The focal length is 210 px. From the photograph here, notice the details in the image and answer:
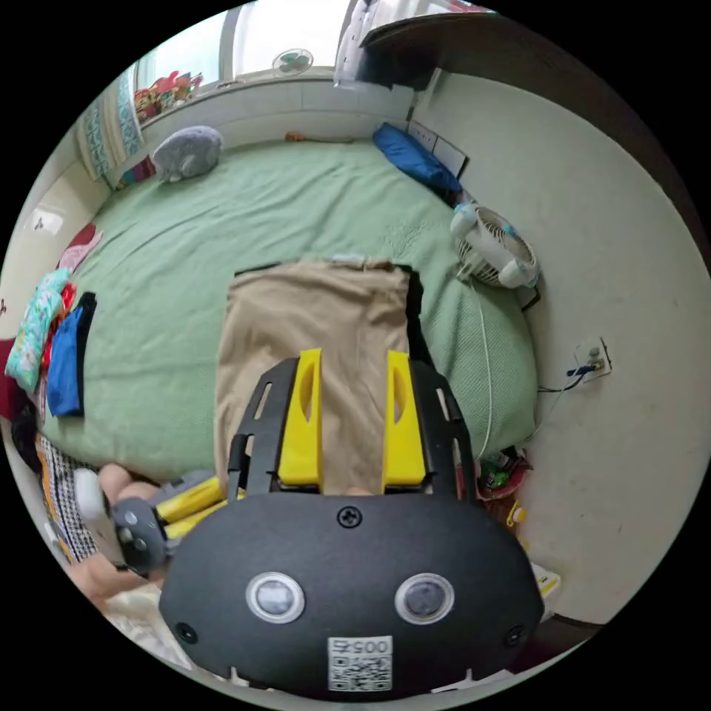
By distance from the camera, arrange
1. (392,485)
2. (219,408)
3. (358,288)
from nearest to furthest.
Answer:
1. (392,485)
2. (219,408)
3. (358,288)

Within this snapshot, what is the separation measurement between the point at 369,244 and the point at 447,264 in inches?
7.79

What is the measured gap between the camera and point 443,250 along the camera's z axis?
47.1 centimetres

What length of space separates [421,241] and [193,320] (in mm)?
564

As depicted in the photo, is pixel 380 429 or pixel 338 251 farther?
pixel 338 251

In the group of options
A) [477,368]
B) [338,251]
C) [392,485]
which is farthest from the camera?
[338,251]

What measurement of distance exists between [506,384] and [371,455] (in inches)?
13.46

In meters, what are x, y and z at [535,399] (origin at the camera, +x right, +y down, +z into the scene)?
(0.445, 0.101, 0.398)

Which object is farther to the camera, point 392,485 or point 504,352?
point 504,352

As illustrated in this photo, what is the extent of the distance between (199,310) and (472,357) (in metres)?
0.563

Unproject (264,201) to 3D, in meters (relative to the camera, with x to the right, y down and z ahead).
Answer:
(-0.284, -0.480, 0.481)

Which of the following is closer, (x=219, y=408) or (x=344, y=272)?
(x=219, y=408)

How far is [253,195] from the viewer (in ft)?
1.632

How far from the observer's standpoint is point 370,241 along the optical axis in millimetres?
457

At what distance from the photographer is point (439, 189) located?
621 mm

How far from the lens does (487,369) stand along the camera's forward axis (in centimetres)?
37.6

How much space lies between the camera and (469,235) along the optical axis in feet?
1.205

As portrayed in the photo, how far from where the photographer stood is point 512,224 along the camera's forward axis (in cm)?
45.2

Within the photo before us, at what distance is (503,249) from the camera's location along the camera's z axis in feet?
1.100

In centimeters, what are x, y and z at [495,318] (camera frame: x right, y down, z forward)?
(32.5, -9.6, 41.8)

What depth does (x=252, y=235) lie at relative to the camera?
1.379 feet

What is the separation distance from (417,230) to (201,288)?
0.558m

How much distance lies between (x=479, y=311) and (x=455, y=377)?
0.585 feet
